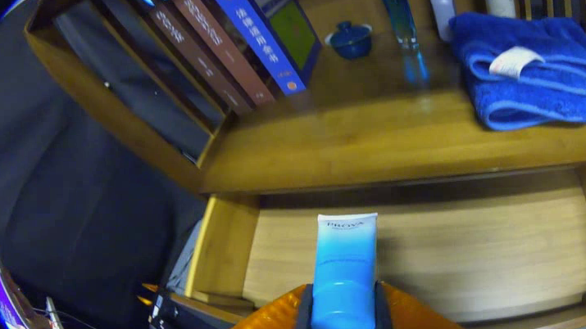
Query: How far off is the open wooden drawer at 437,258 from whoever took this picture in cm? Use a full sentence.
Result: Measured from the camera, the open wooden drawer at 437,258 is 26.3 centimetres away.
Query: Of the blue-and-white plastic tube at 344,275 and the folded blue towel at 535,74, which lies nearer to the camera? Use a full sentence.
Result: Weighing the blue-and-white plastic tube at 344,275 against the folded blue towel at 535,74 for camera distance, the nearer is the blue-and-white plastic tube.
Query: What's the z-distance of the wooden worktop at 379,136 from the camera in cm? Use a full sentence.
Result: The wooden worktop at 379,136 appears at a camera distance of 26.7 centimetres.
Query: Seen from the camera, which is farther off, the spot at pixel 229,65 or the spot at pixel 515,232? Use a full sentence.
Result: In terms of distance to the camera, between the spot at pixel 229,65 and the spot at pixel 515,232 the larger belongs to the spot at pixel 229,65.
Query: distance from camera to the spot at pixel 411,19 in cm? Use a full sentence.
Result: The camera sees the spot at pixel 411,19 at a depth of 30.2 centimetres.
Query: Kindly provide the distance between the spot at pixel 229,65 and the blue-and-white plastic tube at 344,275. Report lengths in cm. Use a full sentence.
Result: Between the spot at pixel 229,65 and the blue-and-white plastic tube at 344,275, the distance is 35.8 centimetres.
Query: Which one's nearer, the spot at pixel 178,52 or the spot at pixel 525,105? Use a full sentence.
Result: Of the spot at pixel 178,52 and the spot at pixel 525,105, the camera is closer to the spot at pixel 525,105.
